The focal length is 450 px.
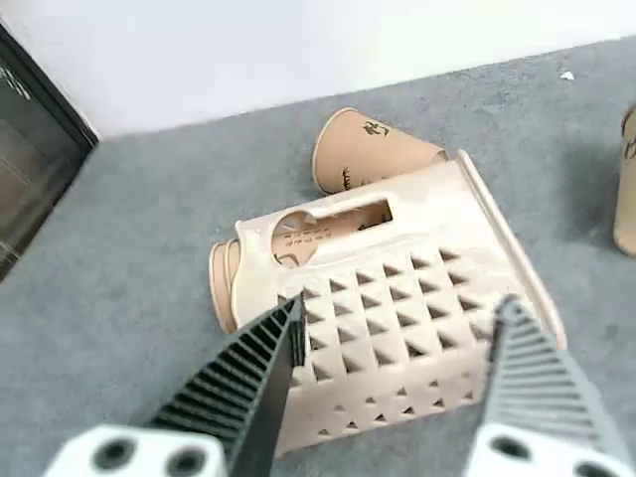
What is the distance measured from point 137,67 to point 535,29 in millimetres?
437

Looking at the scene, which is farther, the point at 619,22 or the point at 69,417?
the point at 619,22

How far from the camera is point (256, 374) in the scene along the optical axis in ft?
0.341

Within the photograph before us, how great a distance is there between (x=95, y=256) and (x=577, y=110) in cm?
42.2

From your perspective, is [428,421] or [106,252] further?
[106,252]

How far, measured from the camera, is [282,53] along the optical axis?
497 millimetres

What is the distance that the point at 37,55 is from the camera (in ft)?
1.786

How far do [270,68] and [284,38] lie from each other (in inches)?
1.44

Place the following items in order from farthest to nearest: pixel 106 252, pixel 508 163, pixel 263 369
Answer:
1. pixel 106 252
2. pixel 508 163
3. pixel 263 369

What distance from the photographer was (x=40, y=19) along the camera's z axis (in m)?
0.508

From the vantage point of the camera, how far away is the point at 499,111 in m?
0.380

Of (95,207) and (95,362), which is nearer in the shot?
(95,362)

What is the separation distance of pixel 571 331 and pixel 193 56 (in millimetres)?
469

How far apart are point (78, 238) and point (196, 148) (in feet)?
0.474

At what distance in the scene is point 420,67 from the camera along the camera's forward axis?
47.2 centimetres

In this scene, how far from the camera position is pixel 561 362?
0.094m

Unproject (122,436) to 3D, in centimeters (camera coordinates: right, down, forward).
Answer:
(-3.2, 3.3, 7.6)

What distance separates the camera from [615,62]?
0.380 m

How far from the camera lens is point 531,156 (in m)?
0.340

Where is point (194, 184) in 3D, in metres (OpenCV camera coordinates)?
(-0.116, -0.051, 0.434)

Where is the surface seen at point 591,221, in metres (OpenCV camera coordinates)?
(0.181, -0.010, 0.294)

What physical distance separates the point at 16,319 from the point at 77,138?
1.063 ft

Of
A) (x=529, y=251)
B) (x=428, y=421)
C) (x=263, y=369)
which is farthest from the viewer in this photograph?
(x=529, y=251)
